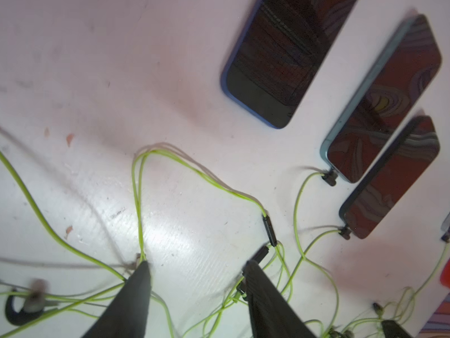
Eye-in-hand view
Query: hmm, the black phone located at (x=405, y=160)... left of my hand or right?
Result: right
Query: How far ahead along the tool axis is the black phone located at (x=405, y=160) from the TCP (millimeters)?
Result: 145 mm
